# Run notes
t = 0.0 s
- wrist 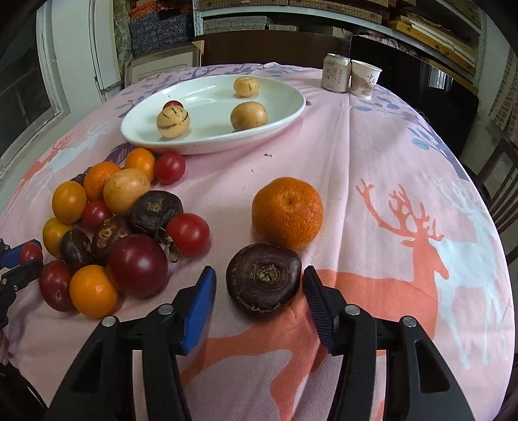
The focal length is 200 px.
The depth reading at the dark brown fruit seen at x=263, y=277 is 10 cm.
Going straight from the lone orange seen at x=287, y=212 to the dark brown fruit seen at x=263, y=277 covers 4 cm.
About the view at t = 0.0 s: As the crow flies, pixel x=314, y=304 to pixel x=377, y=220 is 10 cm.
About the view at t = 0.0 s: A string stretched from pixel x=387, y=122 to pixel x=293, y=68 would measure 39 cm.
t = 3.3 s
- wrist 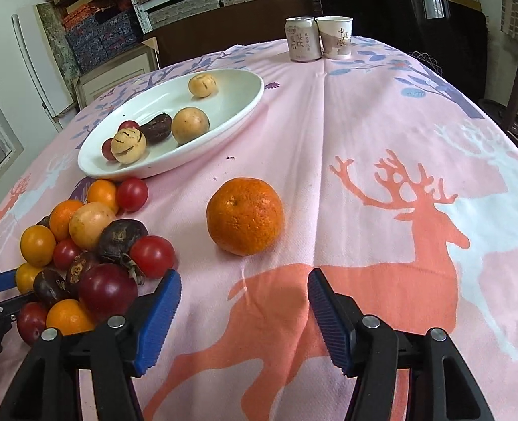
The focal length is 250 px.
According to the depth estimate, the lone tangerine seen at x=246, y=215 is 13 cm from the camera.
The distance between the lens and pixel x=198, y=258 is 16 cm.
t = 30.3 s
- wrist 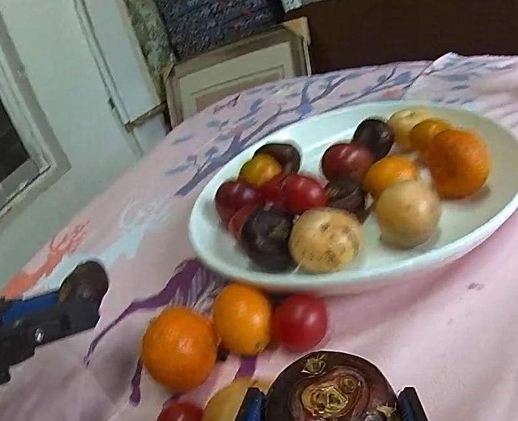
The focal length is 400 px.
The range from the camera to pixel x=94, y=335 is 29 cm.
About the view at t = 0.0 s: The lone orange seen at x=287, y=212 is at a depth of 11 cm.
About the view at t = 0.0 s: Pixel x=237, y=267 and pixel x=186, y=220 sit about 4 cm from each other.
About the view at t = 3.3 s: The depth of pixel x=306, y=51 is 40 cm.
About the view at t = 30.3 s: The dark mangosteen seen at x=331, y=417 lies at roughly 9 cm from the camera.
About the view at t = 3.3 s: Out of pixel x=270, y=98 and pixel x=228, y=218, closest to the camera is pixel x=228, y=218.
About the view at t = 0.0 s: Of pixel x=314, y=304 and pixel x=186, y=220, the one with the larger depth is pixel x=186, y=220.
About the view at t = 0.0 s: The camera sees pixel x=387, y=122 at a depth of 28 cm.
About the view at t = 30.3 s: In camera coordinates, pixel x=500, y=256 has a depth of 20 cm.
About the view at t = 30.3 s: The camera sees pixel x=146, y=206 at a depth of 46 cm.
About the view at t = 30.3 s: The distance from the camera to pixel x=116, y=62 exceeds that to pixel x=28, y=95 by 24 cm.
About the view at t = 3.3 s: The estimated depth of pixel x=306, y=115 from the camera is 26 cm.
